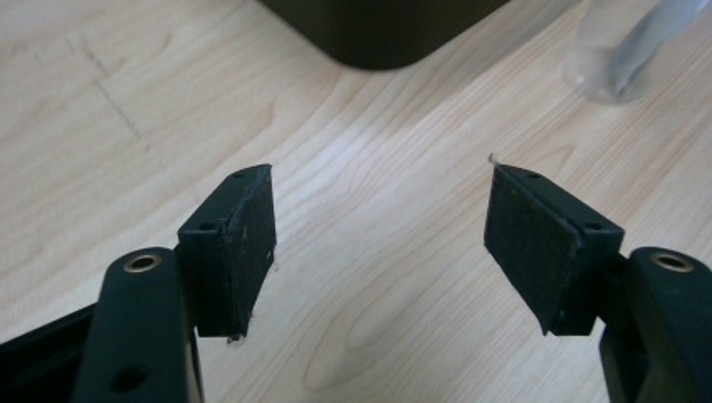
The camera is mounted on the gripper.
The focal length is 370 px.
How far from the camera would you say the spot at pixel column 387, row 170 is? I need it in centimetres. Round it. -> approximately 19cm
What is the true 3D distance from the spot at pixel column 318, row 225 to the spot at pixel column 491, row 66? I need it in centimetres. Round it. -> approximately 15cm
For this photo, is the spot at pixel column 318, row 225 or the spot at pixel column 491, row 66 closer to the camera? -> the spot at pixel column 318, row 225
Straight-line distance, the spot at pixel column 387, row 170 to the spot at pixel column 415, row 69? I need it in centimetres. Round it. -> approximately 7cm
